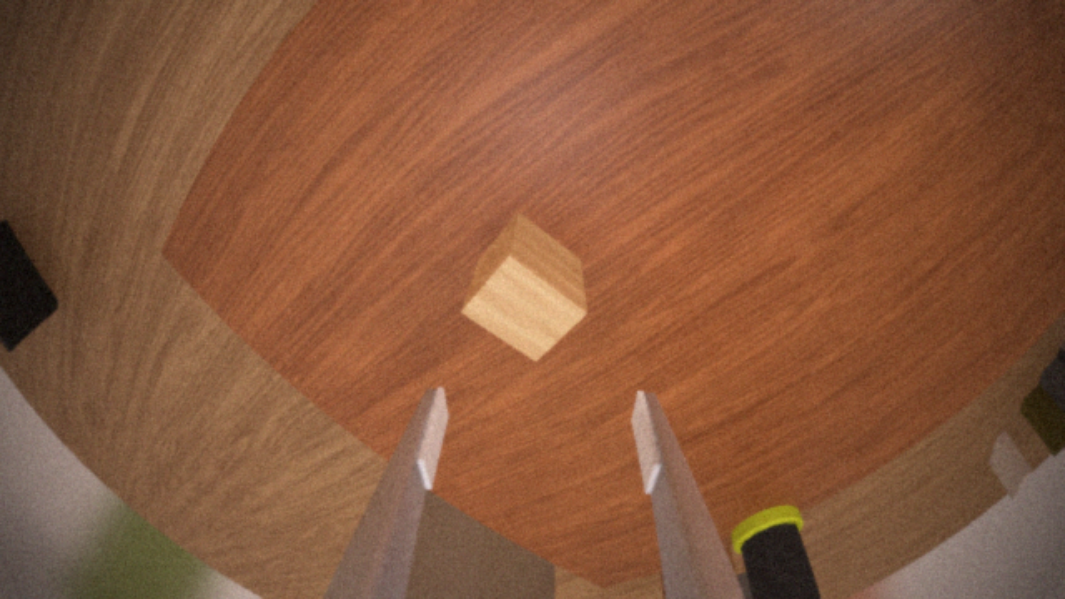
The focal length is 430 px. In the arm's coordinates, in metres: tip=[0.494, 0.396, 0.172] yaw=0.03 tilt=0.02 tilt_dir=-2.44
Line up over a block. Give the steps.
Block: pixel (526, 288)
Where the gripper would land: (545, 291)
Error right in the picture ~ -0.008 m
Error up in the picture ~ 0.001 m
Picture right, in the arm's axes = (cos(yaw), sin(yaw)) = (cos(0.03), sin(0.03)) = (1.000, 0.030)
Picture up, in the arm's axes = (-sin(yaw), cos(yaw)) = (-0.030, 1.000)
Move = error right * picture right + error up * picture up = -0.008 * (1.000, 0.030) + 0.001 * (-0.030, 1.000) = (-0.008, 0.001) m
Target = tip + move = (0.494, 0.396) + (-0.008, 0.001) = (0.486, 0.397) m
Distance to move = sqrt((-0.008)**2 + 0.001**2) = 0.008 m
Lined up already (within 0.02 m)? 0.008 < 0.02, so yes
